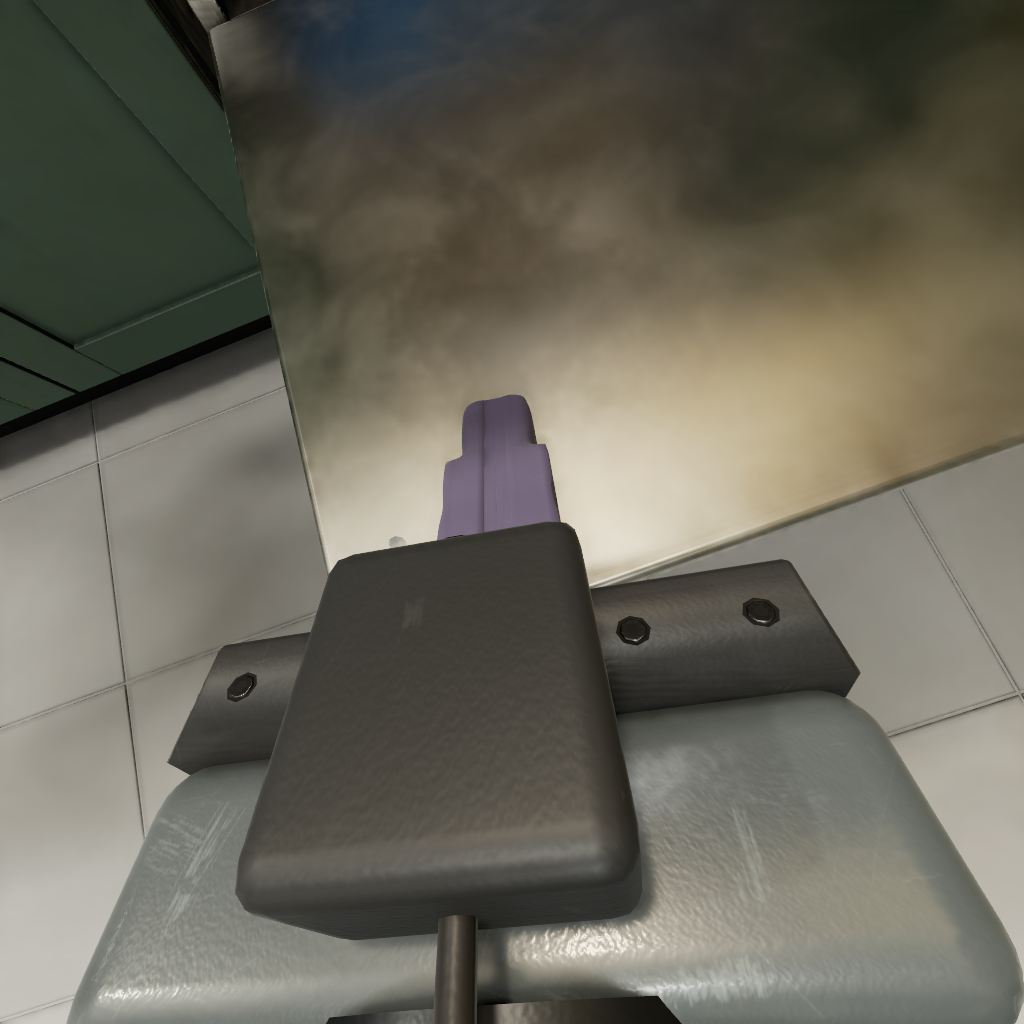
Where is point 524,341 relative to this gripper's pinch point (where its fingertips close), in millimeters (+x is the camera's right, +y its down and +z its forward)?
(9, -55, 67)

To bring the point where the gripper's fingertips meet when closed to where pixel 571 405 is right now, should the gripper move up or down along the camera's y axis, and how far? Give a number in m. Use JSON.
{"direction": "up", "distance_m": 0.022}

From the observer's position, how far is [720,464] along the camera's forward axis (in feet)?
0.639

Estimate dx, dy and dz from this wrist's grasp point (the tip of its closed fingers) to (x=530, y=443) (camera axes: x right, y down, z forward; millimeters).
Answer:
(8, 7, -31)

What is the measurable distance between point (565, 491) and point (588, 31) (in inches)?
10.52

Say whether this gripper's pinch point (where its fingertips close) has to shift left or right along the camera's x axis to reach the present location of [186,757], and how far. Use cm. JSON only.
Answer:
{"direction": "left", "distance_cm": 4.3}

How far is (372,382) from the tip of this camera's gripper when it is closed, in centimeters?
10.5

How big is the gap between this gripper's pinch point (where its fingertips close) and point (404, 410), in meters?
0.086

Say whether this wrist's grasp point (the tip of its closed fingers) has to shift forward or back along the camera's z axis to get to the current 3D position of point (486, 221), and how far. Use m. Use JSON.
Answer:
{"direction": "forward", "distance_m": 0.087}

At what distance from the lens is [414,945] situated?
0.154 ft

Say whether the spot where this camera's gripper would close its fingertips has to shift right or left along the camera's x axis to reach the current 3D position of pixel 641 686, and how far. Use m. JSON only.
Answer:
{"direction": "right", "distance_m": 0.020}

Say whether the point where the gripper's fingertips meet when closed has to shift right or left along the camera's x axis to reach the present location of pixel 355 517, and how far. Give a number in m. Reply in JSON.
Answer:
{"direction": "left", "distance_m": 0.068}

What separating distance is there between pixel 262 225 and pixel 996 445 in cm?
36.3

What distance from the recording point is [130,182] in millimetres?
372

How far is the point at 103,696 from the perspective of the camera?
576 millimetres

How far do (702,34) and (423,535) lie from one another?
0.302 meters

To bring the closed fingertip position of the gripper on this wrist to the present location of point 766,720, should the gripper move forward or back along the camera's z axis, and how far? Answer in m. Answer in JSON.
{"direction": "back", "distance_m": 0.100}

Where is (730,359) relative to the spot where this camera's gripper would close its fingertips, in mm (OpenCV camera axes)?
(98, -41, 49)

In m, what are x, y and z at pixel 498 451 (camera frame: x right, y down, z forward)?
(-0.004, -0.016, 0.125)

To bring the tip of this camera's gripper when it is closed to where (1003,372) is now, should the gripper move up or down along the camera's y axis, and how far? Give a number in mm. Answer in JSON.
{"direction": "up", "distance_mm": 29}
